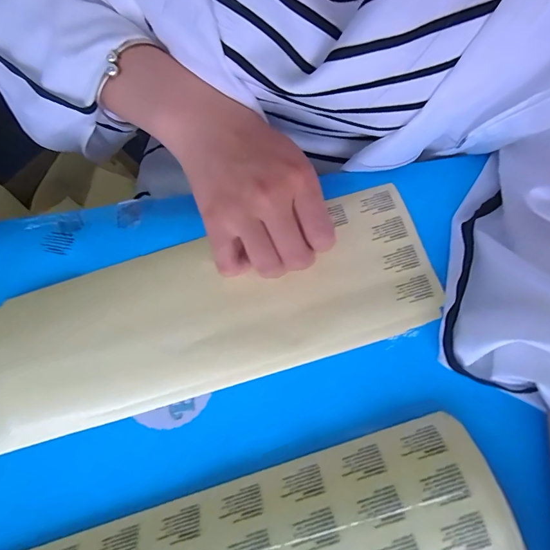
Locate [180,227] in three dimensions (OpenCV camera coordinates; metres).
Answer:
(-0.072, -0.037, 0.270)

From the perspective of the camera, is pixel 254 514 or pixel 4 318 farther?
pixel 4 318

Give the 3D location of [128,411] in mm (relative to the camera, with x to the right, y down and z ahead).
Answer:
(-98, 90, 244)

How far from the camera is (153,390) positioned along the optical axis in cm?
24.4

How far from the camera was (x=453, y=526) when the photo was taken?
20.0cm

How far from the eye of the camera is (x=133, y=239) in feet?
0.893

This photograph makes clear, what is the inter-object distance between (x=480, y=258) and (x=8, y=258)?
1.115 ft

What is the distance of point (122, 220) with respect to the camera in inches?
11.02

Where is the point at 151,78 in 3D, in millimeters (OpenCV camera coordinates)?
(-82, -130, 230)

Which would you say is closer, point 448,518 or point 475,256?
point 448,518

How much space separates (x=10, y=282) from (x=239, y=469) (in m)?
0.213

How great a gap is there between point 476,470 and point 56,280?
303 millimetres

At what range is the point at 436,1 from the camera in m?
0.157

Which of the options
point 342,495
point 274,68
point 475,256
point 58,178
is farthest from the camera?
point 58,178

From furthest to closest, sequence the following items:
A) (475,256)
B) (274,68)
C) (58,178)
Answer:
(58,178) > (475,256) > (274,68)

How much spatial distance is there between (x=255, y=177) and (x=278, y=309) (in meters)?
0.092

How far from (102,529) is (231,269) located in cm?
17.7

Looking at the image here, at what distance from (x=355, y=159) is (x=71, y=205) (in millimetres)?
814

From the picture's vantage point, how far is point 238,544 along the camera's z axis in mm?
209

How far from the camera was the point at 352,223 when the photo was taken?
26.7cm

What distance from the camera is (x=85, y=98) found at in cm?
24.6

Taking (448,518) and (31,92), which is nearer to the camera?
(448,518)

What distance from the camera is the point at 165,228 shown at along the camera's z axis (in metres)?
0.272
